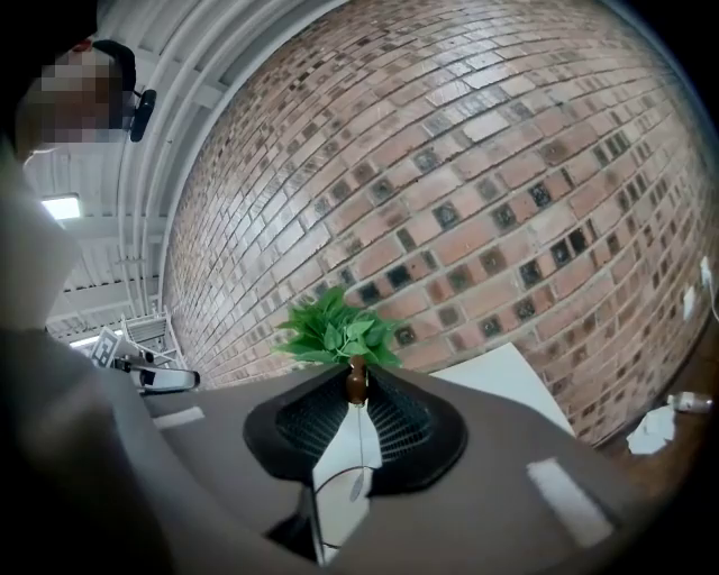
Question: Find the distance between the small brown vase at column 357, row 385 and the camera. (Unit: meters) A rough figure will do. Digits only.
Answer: 0.09

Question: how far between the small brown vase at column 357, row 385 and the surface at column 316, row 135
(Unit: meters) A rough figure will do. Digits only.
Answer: 0.56

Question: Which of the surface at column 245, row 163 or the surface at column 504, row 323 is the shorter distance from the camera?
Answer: surface at column 504, row 323

